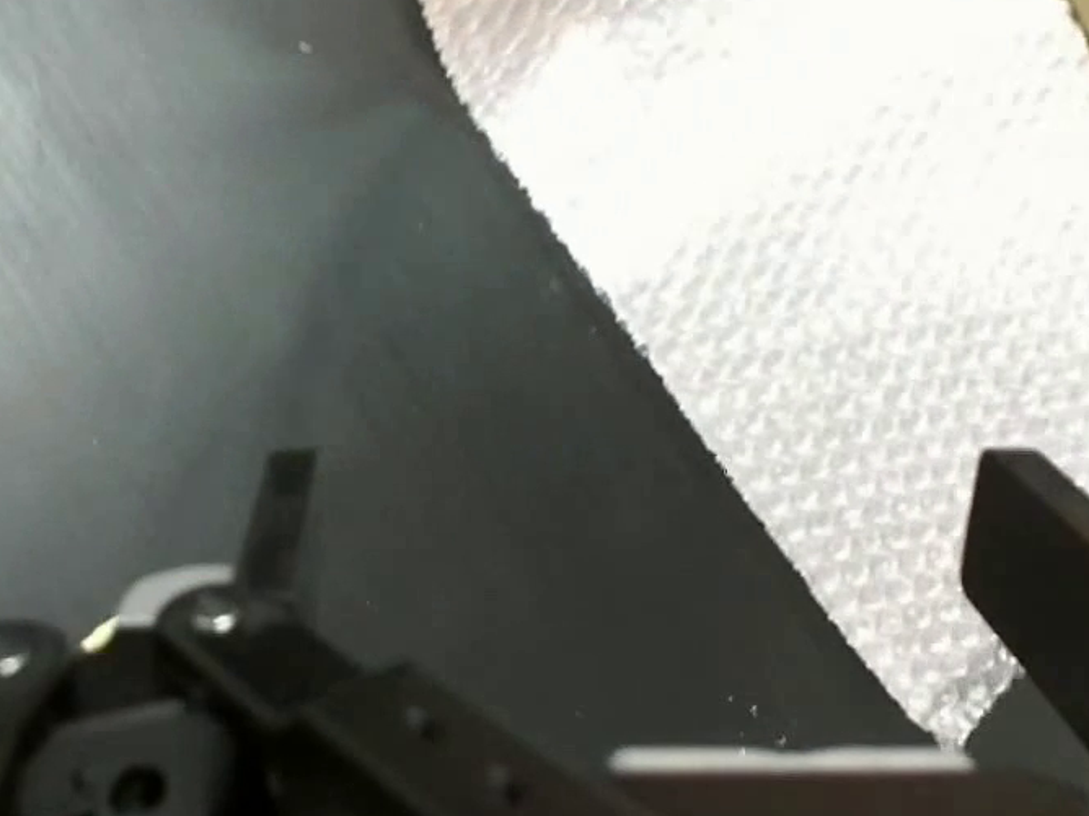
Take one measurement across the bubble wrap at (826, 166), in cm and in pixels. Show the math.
Actual size ≈ 20.6 cm
Opposite edges: (601, 293), (1078, 26)
Apparent size = sqrt((1078 - 601)^2 + (293 - 26)^2) = 547 px
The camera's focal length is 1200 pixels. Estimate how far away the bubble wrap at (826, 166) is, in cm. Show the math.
Depth = focal length * actual size / apparent size = 1200 * 20.6 / 547 = 45.2 cm
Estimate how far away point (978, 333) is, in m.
0.443
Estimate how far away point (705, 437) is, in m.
0.434
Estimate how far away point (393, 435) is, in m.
0.418
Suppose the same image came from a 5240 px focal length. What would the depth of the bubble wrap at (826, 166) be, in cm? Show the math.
Depth = focal length * actual size / apparent size = 5240 * 20.6 / 547 = 197.3 cm
